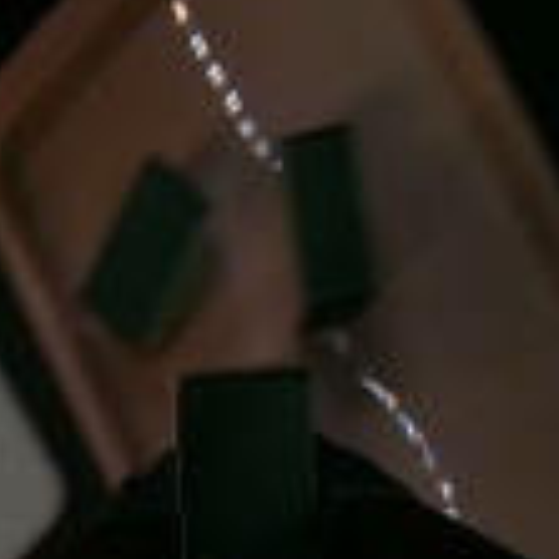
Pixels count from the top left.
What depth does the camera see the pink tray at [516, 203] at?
Roughly 0.270 m.

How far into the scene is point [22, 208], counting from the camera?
Roughly 0.258 m.

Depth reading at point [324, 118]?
Roughly 0.271 m.

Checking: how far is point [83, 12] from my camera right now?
Roughly 0.262 m.

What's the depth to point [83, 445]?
Roughly 0.251 m.

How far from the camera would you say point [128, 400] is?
Roughly 0.253 m.

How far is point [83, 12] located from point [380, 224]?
Roughly 0.111 m.

